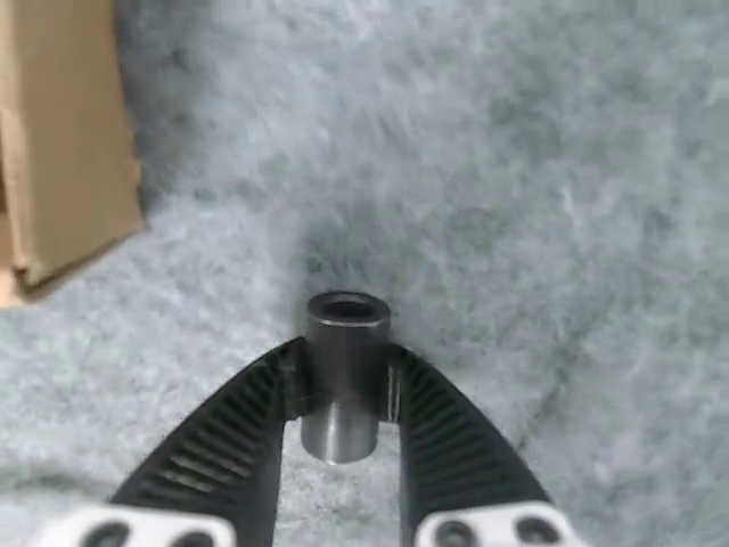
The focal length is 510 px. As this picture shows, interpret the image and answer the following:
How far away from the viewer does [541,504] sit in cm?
7.9

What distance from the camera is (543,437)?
12.6 centimetres

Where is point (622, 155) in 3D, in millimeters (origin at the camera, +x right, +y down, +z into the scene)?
(51, -24, 106)

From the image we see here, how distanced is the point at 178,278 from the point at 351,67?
60mm

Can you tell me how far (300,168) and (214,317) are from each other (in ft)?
0.133

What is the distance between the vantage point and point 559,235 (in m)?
0.111

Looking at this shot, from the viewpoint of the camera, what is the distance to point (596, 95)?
103mm

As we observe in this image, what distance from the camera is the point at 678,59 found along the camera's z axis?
10.1 centimetres

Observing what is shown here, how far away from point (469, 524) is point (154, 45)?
10.4 cm

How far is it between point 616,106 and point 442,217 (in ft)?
0.133

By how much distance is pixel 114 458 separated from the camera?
131 mm

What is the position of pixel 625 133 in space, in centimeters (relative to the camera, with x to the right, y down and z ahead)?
(5.1, -2.9, 10.5)

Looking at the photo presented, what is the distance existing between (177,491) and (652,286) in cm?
10.3

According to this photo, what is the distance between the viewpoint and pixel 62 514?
0.447ft

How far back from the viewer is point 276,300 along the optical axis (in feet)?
0.387

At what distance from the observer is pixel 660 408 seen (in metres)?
0.123

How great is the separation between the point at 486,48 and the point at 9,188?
0.085 m

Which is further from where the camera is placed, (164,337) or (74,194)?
(164,337)

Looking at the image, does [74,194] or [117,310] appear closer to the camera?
[74,194]

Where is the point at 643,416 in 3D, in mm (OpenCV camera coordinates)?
(64, 34, 124)
